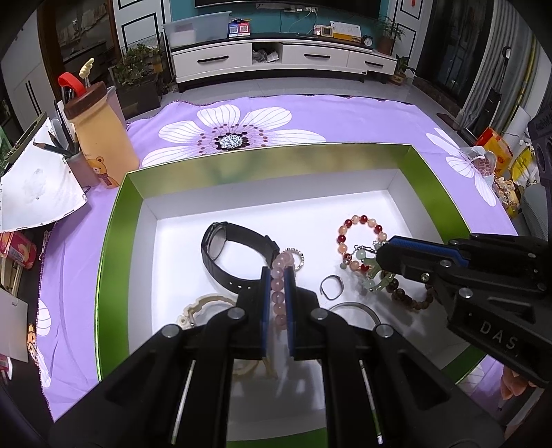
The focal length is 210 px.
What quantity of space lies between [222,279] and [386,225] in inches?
6.87

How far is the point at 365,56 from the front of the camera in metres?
1.387

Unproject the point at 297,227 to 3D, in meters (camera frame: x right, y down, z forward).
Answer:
(0.021, 0.009, 0.204)

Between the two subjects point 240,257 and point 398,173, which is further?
point 398,173

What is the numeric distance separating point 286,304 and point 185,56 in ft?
5.655

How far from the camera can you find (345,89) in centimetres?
147.4

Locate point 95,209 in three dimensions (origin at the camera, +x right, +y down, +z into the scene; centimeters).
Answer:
(-24.4, -1.2, 20.8)

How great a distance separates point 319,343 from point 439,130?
550mm

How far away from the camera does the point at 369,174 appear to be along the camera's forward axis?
0.675 ft

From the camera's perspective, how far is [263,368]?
13.2 centimetres

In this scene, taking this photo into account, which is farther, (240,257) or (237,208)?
(237,208)

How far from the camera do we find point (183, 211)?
0.651ft

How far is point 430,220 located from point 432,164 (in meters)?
0.188

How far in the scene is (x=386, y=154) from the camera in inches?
7.27

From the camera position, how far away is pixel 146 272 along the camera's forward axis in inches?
6.27

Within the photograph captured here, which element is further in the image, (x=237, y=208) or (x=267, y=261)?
(x=237, y=208)

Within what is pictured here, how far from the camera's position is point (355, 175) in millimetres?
203
